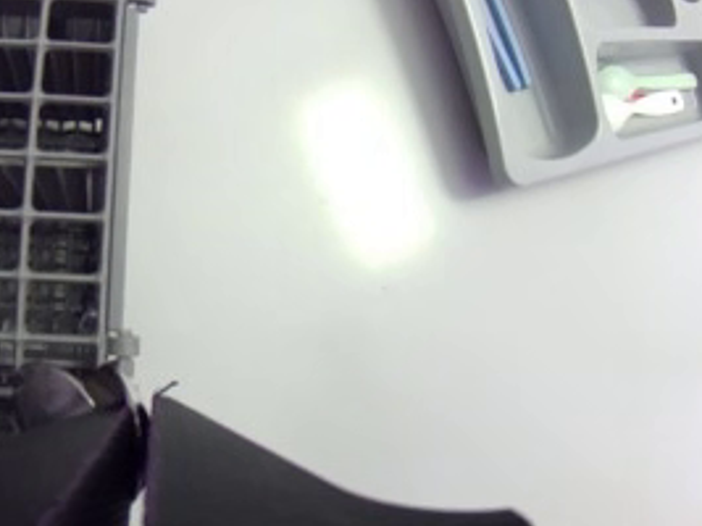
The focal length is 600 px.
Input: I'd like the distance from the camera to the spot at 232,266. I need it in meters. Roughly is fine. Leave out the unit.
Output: 0.26
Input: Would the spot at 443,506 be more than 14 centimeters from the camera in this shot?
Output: Yep.
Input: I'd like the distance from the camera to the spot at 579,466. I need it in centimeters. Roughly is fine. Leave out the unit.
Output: 35
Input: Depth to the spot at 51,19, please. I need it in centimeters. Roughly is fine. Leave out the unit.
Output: 13
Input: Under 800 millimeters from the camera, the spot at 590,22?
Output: Yep.
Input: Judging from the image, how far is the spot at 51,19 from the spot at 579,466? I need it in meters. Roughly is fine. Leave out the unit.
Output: 0.37
